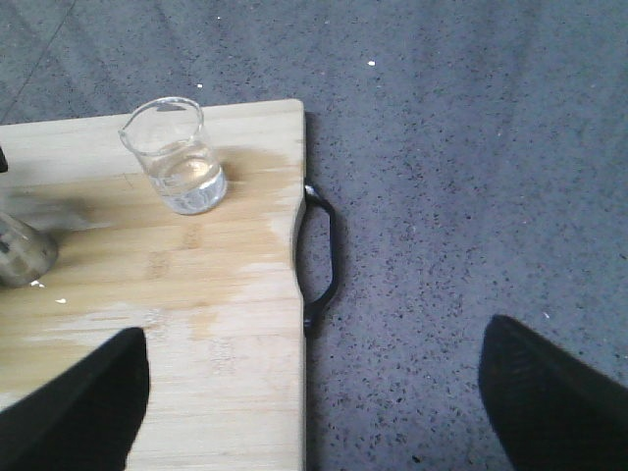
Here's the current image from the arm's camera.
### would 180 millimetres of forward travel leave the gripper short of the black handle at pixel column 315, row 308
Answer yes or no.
no

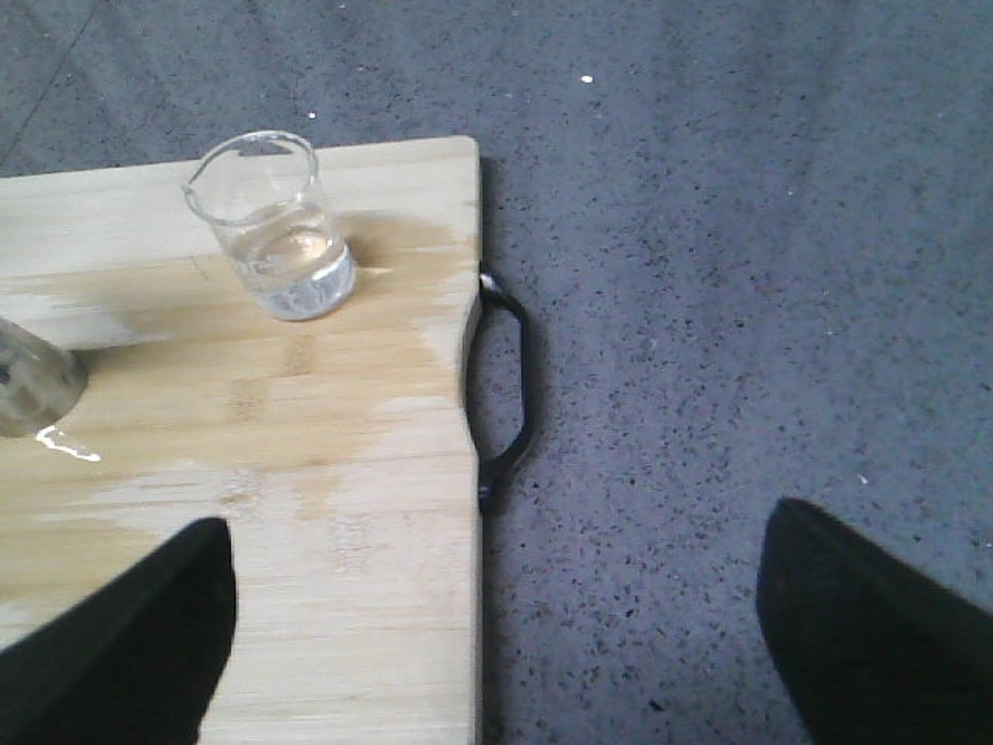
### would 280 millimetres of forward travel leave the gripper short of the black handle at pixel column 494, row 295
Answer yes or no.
no

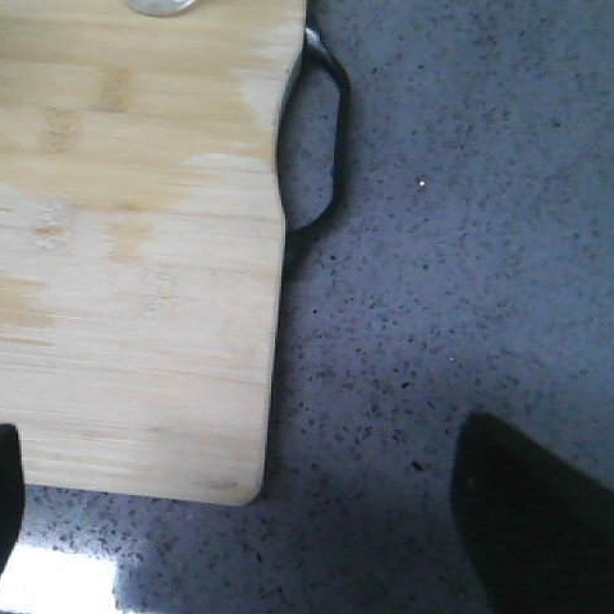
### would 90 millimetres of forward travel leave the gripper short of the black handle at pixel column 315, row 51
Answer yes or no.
yes

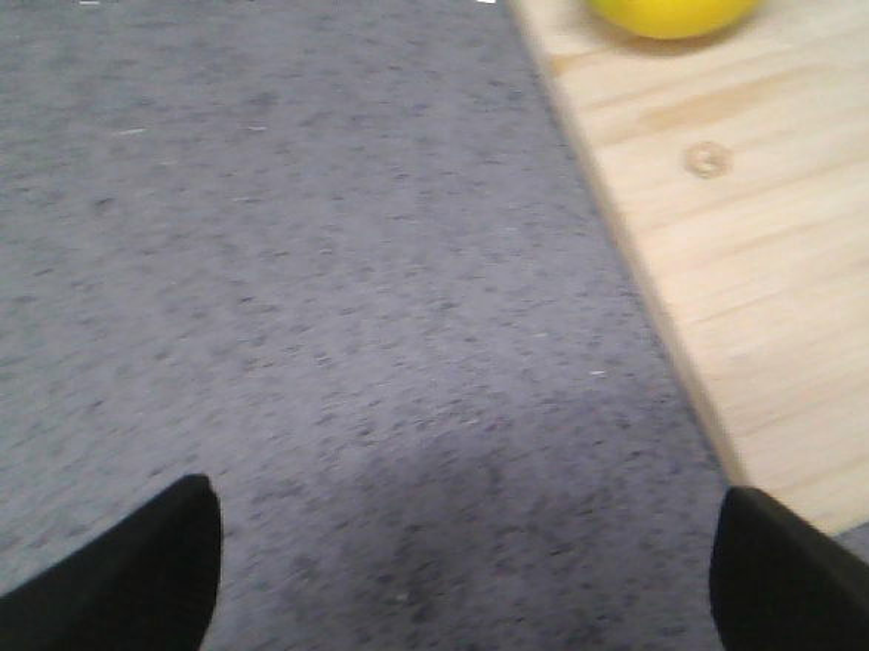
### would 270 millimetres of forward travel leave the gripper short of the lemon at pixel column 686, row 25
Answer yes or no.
no

